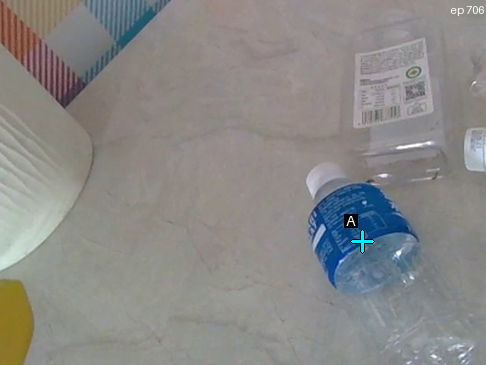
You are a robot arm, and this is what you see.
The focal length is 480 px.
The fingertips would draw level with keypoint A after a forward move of 6.4 inches.
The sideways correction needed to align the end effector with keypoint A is 2.4 inches to the right.
